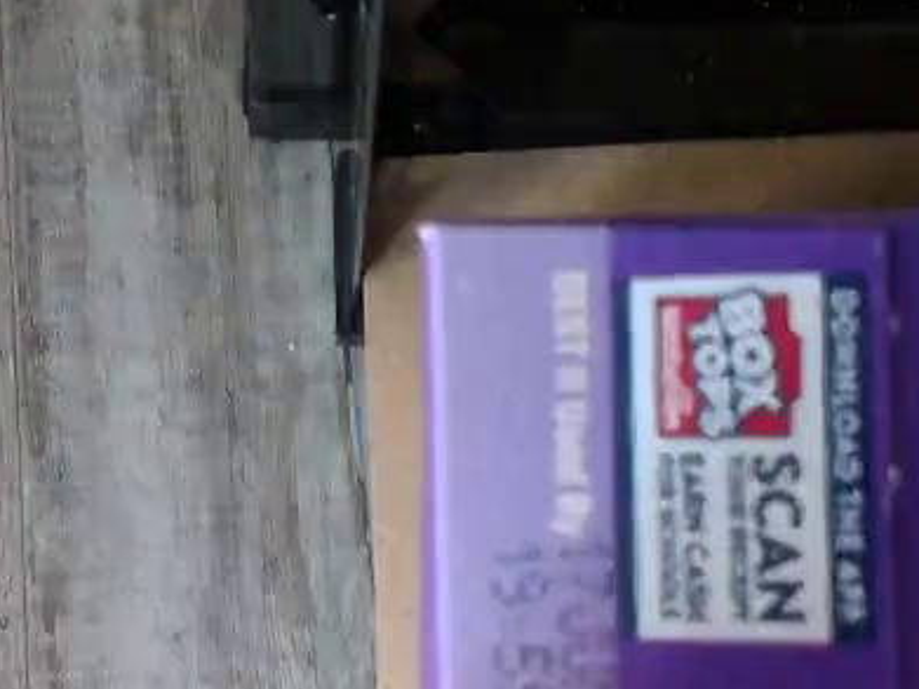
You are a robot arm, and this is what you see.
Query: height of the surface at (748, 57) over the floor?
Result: 4.9 in
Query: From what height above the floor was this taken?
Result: 14.6 in
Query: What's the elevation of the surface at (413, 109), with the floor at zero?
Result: 3.7 in
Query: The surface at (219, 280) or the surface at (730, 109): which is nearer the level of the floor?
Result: the surface at (219, 280)
